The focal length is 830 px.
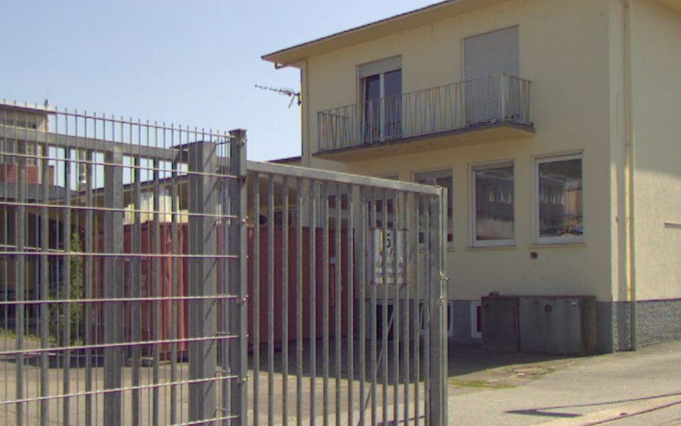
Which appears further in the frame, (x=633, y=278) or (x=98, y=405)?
(x=633, y=278)

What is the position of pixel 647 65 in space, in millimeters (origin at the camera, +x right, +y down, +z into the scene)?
(6144, -2869, 18679)

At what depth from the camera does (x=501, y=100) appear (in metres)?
18.8

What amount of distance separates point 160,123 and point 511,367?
467 inches

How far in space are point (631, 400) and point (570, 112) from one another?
9.23 m

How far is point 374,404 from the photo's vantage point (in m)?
10.2

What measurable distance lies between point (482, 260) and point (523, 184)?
1790 mm

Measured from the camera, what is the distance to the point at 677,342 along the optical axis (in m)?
18.9

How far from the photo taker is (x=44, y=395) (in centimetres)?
987

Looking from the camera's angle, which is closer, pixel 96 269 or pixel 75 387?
pixel 96 269

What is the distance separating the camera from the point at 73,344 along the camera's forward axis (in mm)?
3448

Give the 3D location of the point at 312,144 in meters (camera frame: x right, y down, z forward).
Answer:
(-0.81, -1.74, 22.16)

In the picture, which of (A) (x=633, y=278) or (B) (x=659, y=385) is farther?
(A) (x=633, y=278)

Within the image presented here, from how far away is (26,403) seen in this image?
894cm

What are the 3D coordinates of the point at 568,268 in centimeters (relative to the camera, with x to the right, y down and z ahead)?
(447, 111, 1772)

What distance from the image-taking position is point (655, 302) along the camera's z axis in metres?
18.5

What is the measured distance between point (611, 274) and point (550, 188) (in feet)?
19.5

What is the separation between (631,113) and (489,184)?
5.36m

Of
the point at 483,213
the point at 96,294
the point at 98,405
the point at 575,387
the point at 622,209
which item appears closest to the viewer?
the point at 96,294

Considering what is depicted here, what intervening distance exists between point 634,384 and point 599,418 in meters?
3.67

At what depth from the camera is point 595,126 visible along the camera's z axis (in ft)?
57.6

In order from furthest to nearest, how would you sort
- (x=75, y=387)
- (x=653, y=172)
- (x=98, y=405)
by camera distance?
(x=653, y=172), (x=75, y=387), (x=98, y=405)

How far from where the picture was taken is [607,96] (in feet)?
57.2
